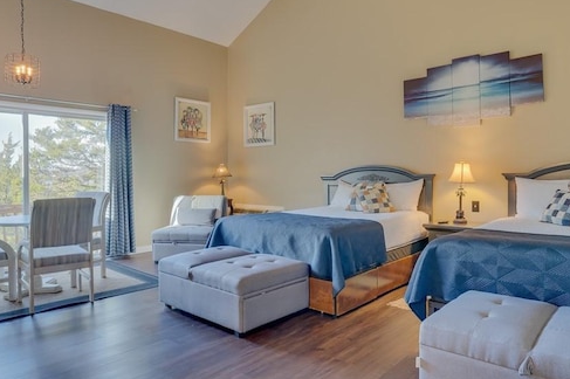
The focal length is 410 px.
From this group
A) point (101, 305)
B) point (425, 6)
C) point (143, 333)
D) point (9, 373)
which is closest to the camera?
point (9, 373)

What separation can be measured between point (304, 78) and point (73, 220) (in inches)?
146

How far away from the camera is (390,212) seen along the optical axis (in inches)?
182

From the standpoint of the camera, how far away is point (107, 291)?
412 centimetres

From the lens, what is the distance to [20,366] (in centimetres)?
255

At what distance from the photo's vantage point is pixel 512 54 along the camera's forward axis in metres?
4.24

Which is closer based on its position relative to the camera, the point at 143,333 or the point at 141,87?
the point at 143,333

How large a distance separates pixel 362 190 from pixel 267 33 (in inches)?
125

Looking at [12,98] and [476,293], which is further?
[12,98]

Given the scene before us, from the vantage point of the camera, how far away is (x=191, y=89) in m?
6.56

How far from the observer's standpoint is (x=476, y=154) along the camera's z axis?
4519 mm

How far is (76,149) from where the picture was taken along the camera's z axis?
18.1 ft

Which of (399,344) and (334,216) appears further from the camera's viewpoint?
(334,216)

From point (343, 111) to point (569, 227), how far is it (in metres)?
3.08

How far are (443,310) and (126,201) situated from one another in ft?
15.3

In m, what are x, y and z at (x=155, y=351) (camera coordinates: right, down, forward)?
(-0.87, 1.09, 2.77)

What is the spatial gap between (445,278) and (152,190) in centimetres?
459

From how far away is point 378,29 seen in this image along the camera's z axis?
5.21m

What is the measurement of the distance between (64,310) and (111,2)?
13.2 ft

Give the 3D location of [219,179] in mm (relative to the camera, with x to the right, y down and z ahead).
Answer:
(-1123, -172, 7031)

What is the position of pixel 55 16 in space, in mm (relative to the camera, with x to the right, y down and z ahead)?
(-2851, -2146, 5069)

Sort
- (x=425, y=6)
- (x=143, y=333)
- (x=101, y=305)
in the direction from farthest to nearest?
(x=425, y=6) → (x=101, y=305) → (x=143, y=333)

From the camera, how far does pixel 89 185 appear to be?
222 inches
